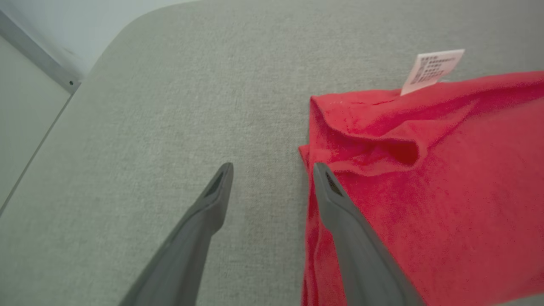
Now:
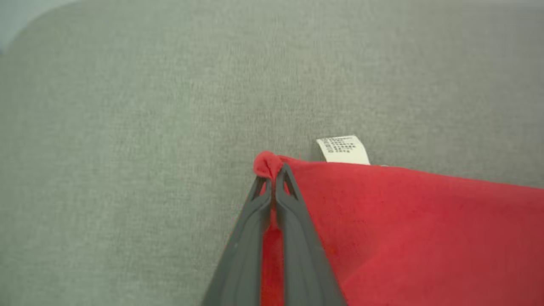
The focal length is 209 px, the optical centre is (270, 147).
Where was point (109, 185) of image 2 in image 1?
[215, 76]
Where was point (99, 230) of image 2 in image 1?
[210, 100]
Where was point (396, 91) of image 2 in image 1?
[419, 16]
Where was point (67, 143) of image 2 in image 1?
[176, 61]
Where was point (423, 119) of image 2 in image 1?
[442, 27]
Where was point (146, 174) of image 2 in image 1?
[244, 67]
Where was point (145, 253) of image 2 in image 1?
[250, 107]
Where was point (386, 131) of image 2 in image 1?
[417, 33]
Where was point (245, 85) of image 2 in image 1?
[308, 20]
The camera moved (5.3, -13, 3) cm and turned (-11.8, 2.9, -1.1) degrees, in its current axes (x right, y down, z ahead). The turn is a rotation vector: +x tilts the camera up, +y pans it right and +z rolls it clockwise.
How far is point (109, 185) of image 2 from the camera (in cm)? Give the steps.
In image 1: (215, 76)
Lens distortion: small
Without the rotation = (215, 76) rotated by (11.8, -2.9, 1.1) degrees = (199, 21)
Parallax in y = 21 − 185 = -164 px
Pixels from centre = 21 − 147 = -126 px
Depth = (focal length × move down − pixels from centre × move ahead) ÷ parallax = (209 × (-13) − (-126) × 3) ÷ (-164) = (-2717 − (-378)) ÷ (-164) = -2339 ÷ (-164) = 14.3 cm
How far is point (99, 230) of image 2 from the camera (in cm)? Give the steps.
In image 1: (210, 100)
Lens distortion: too large to triangulate
Depth by eye ≈ 13.1 cm
